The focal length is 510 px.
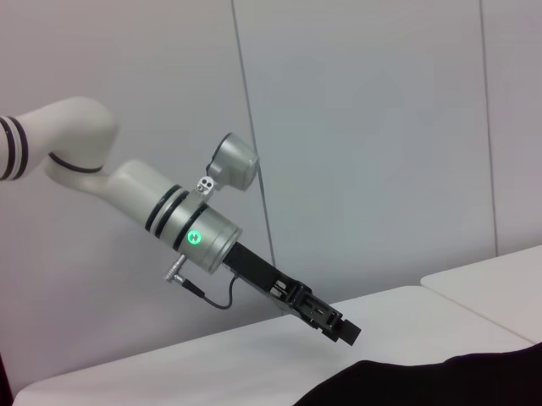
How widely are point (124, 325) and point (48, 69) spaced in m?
0.376

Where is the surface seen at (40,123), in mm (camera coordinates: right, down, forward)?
(-207, -72, 456)

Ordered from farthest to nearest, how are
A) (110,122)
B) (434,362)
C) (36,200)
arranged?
1. (36,200)
2. (434,362)
3. (110,122)

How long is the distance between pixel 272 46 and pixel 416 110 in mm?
253

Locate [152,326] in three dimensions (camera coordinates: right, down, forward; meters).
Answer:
(-0.187, 0.184, 0.778)

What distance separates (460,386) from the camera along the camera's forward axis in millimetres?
513

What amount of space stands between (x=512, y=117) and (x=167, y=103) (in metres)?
0.564

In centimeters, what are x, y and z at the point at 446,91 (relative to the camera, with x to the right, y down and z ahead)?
(27.3, -18.2, 82.8)

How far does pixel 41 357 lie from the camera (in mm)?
745

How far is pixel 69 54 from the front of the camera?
69.2 centimetres

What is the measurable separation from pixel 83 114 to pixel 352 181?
1.508 feet

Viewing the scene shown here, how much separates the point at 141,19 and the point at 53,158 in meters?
0.305

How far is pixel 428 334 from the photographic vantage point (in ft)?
2.125

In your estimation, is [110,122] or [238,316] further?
[238,316]

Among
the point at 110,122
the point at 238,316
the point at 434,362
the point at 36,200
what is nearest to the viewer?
the point at 110,122

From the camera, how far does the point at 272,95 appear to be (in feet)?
2.518

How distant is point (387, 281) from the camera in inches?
34.21

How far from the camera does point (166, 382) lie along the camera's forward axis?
0.635 metres

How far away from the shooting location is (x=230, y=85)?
2.462 ft

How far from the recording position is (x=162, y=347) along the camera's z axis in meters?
0.780

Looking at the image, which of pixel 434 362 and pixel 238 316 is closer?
pixel 434 362

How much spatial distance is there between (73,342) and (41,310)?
65 mm

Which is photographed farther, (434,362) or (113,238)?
(113,238)
